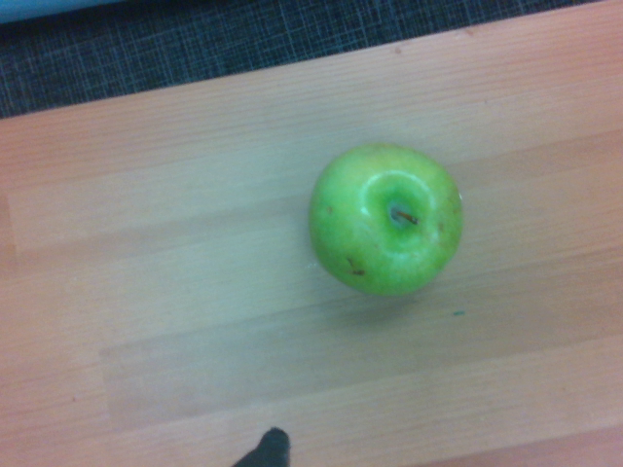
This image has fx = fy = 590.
point 399,304 depth (from camera): 0.305 m
depth reading for point 365,306: 0.305 m
camera range to the apple at 385,219: 0.259 m
